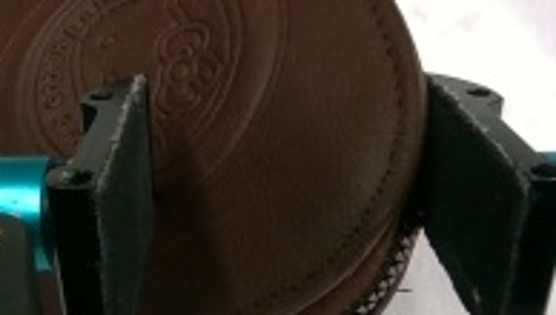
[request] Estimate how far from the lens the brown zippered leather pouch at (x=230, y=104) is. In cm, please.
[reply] 11.0 cm
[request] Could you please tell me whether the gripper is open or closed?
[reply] It is open.
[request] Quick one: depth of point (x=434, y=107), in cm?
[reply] 10.1 cm
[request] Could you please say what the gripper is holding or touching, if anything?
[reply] The rounded brown leather-like item is between the gripper's jaws, though it isn't clear whether they are gripping it firmly.
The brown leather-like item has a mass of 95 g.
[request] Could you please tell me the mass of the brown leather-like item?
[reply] The brown leather-like item has a mass of 95 g.
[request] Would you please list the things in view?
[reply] In view are a rounded brown leather-like item with an embossed design, two black gripper jaws with dark pads, some blue-teal parts, and a pale surface.
